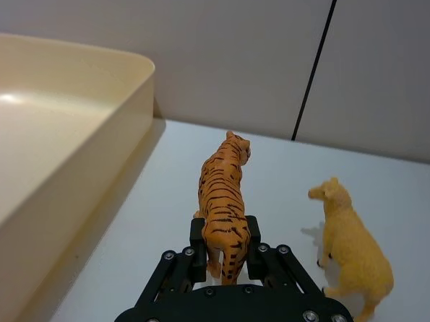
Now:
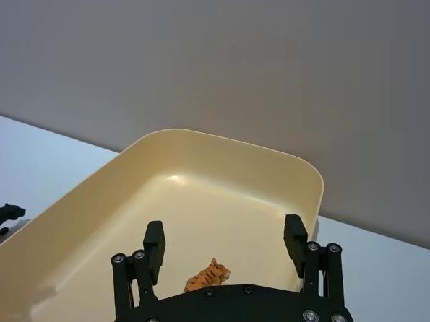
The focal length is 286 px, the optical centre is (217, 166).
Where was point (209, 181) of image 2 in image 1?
[47, 98]
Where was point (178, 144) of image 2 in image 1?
[0, 53]
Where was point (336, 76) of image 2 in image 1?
out of view
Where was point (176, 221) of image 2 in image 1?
[2, 134]
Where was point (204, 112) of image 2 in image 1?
[24, 7]
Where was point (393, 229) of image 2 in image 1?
[228, 121]
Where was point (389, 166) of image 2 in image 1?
[210, 49]
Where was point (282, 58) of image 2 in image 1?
out of view
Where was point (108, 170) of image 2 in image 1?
out of view
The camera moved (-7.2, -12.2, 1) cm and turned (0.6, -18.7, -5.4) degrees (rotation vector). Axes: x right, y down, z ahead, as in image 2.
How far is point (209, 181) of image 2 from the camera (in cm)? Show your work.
In image 1: (47, 98)
Lens distortion: small
Corrected for the turn = (47, 98) rotated by (-0.6, 18.7, 5.4) degrees = (162, 99)
Disparity in y = 99 - 181 = -82 px
Pixels from centre = 99 - 166 = -67 px
Depth = (focal length * move down - pixels from centre * move ahead) / disparity = (286 * (-12.2) - (-67) * 1) / (-82) = (-3489.2 - (-67)) / (-82) = -3422.2 / (-82) = 41.7 cm
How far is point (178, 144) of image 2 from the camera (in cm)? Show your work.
In image 1: (0, 53)
Lens distortion: small
Corrected for the turn = (0, 53) rotated by (-0.6, 18.7, 5.4) degrees = (131, 61)
Disparity in y = 61 - 144 = -83 px
Pixels from centre = 61 - 166 = -105 px
Depth = (focal length * move down - pixels from centre * move ahead) / disparity = (286 * (-12.2) - (-105) * 1) / (-83) = (-3489.2 - (-105)) / (-83) = -3384.2 / (-83) = 40.8 cm
